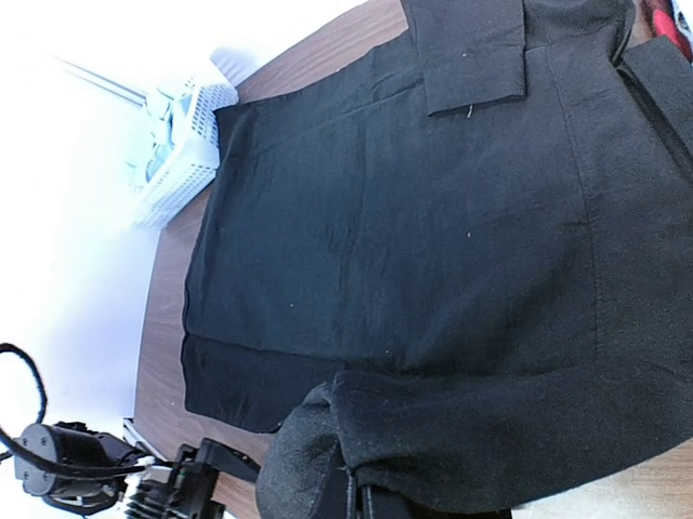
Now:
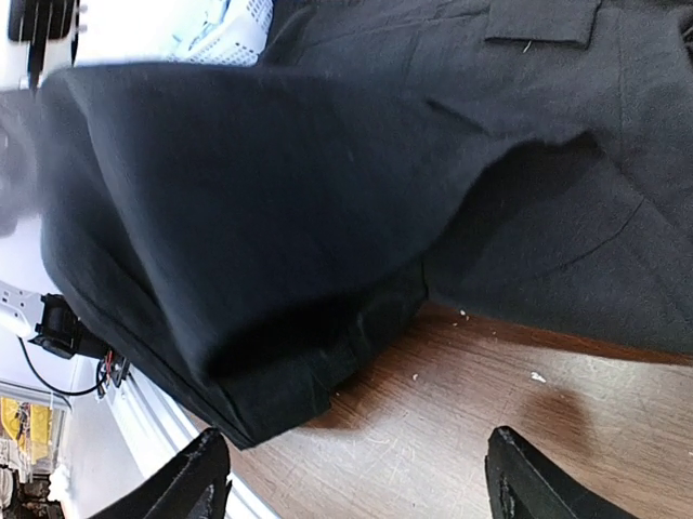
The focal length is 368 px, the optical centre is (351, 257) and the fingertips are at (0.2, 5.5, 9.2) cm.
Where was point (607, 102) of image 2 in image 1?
[561, 154]
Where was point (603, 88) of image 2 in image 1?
[554, 143]
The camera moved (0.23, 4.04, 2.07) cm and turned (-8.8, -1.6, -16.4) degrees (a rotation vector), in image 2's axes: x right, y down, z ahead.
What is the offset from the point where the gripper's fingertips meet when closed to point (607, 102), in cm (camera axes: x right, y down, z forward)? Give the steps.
Match in image 1: (561, 154)
Lens distortion: too large to triangulate
Depth ≈ 18.3 cm
Right of the camera ≈ 16.6 cm
Down from the camera ≈ -10.1 cm
Offset = (right, down, depth) − fingertips = (16.6, -10.1, 18.3) − (0.2, 5.5, 9.2) = (16.4, -15.6, 9.1) cm
Between the fingers? no
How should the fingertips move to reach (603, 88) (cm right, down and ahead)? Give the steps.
Match in image 1: (554, 143)
Lens distortion: too large to triangulate
Depth ≈ 18.7 cm
Right of the camera ≈ 16.8 cm
Down from the camera ≈ -11.3 cm
Offset = (right, down, depth) − fingertips = (16.8, -11.3, 18.7) − (0.2, 5.5, 9.2) = (16.6, -16.8, 9.5) cm
Between the fingers? no
